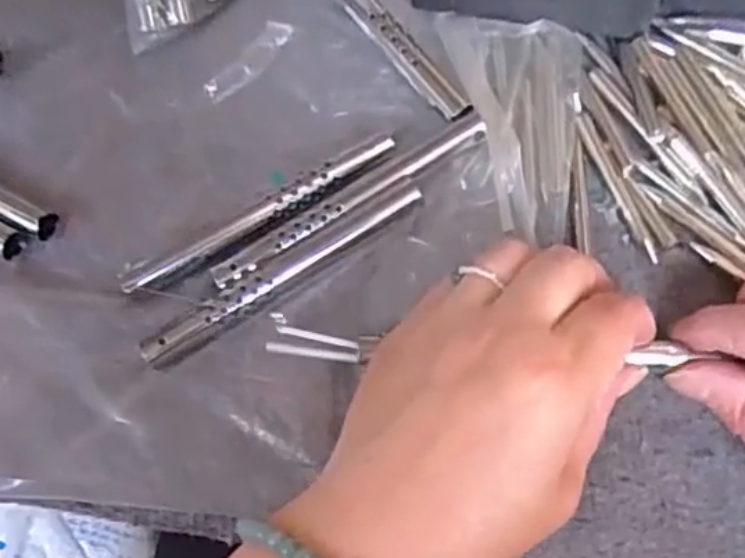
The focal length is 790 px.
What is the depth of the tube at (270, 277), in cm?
27.2
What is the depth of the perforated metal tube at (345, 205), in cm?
27.7
